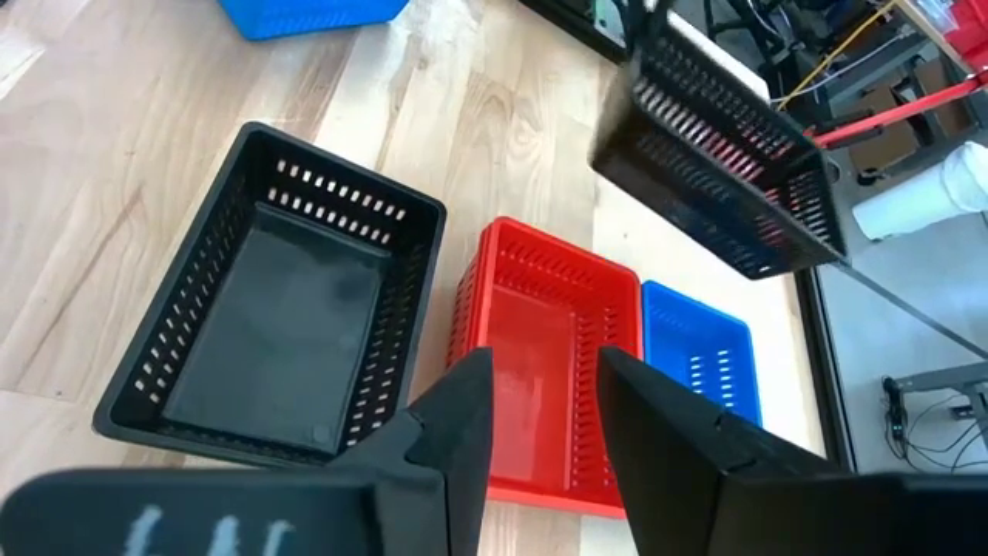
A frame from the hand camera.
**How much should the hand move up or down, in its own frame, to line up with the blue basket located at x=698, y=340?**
Down by 5.1 inches

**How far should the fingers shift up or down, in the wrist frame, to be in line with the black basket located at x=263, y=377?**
Down by 3.2 inches

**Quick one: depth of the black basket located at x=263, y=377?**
10.0 inches

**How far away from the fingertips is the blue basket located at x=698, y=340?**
12.9 inches

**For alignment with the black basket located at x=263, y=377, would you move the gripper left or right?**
Left

